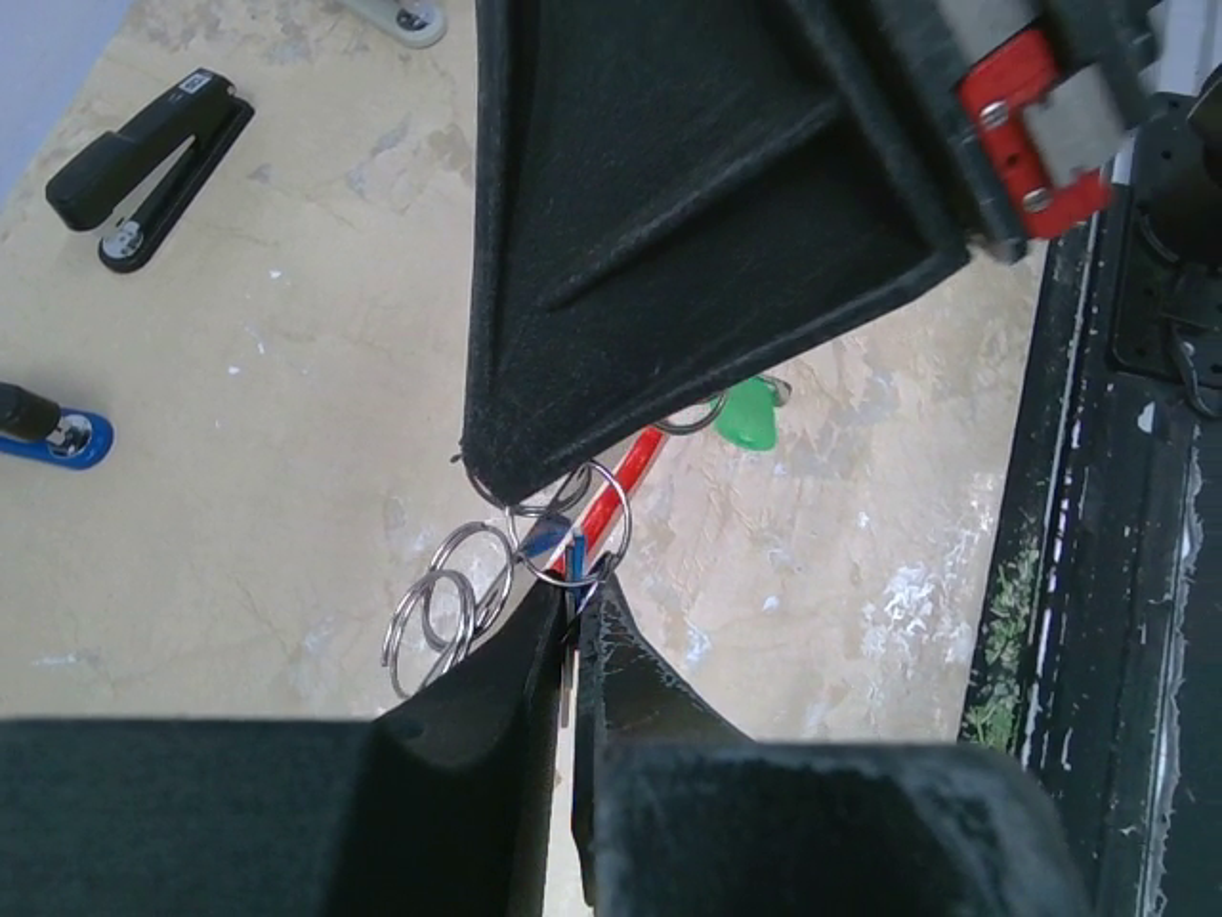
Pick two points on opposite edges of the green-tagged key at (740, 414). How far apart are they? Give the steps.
Real size ≈ 3.2 cm
Edges: (720, 414), (776, 414)
Size in the image = 776 - 720 = 56 px
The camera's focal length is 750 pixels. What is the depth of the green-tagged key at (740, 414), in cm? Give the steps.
Distance from the camera = focal length · real size / size in the image = 750 · 3.2 / 56 = 42.9 cm
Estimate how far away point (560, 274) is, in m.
0.106
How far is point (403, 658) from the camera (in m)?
0.412
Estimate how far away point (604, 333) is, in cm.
11.0
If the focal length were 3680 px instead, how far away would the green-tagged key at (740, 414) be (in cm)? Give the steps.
Distance from the camera = focal length · real size / size in the image = 3680 · 3.2 / 56 = 210.3 cm
